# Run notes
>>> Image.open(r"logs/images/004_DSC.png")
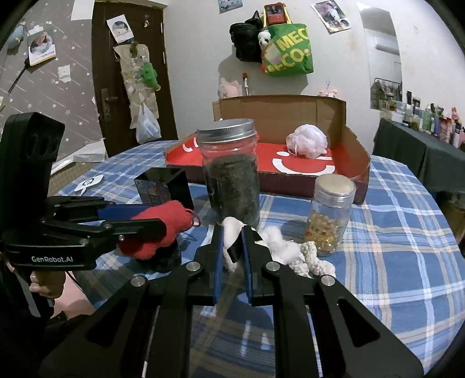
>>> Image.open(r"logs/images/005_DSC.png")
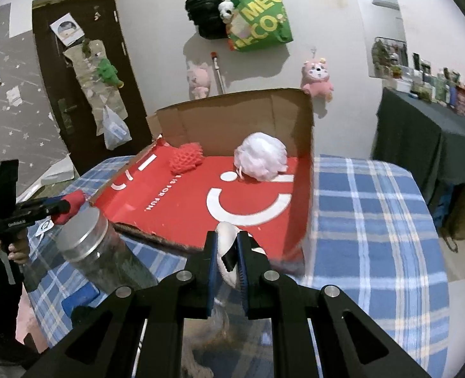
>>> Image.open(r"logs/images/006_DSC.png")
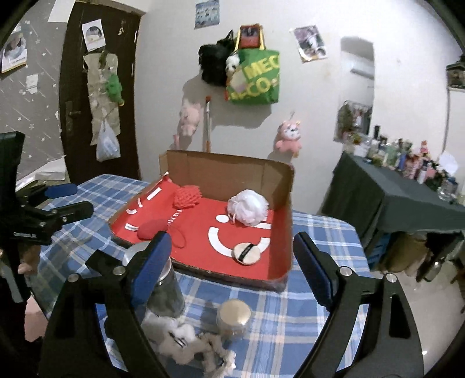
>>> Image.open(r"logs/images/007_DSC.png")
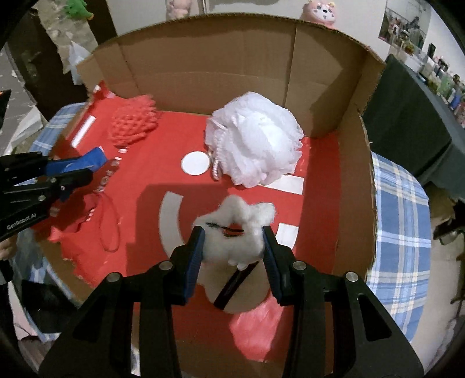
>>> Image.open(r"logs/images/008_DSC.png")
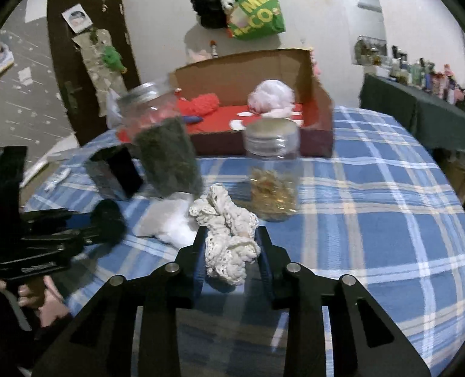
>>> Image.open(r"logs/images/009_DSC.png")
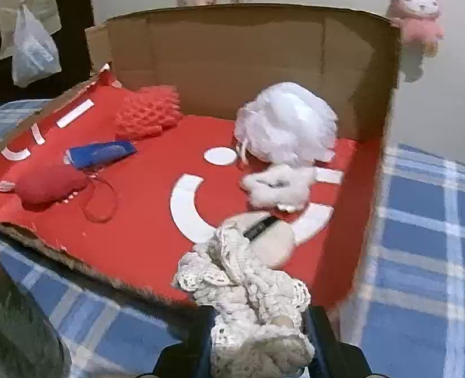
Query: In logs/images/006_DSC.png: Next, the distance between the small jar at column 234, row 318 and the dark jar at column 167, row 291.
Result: My estimate is 8.5 cm.
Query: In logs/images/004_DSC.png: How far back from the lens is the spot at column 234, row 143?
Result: I'd say 15.1 cm.
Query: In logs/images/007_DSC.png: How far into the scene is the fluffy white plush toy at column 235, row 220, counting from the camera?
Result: Close to 12.6 cm.
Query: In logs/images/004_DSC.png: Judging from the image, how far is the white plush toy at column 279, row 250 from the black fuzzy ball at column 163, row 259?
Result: It's about 11.3 cm.
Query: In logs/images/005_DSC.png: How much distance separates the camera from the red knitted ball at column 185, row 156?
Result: That's 40.7 cm.
